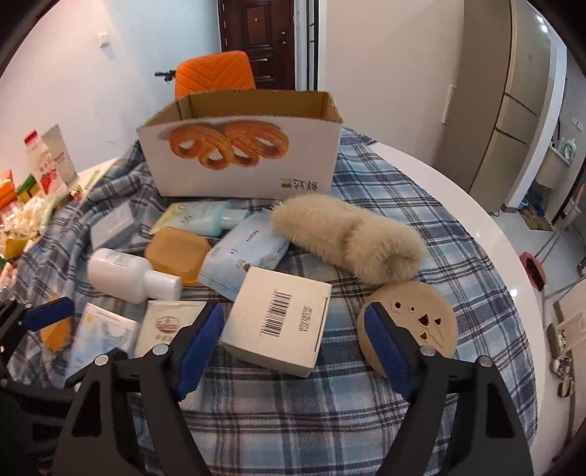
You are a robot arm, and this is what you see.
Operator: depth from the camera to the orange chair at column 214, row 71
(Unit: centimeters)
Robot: About 75.3 cm.
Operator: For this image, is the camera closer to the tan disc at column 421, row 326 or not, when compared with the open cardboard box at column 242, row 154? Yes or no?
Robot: Yes.
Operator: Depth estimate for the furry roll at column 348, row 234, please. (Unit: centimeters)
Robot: About 15.3 cm.
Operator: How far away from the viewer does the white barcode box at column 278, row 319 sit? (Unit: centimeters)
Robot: About 11.2 cm.
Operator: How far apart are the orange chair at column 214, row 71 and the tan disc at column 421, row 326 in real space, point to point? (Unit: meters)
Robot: About 1.133 m.
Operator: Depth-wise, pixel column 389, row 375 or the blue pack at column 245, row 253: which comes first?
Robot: Pixel column 389, row 375.
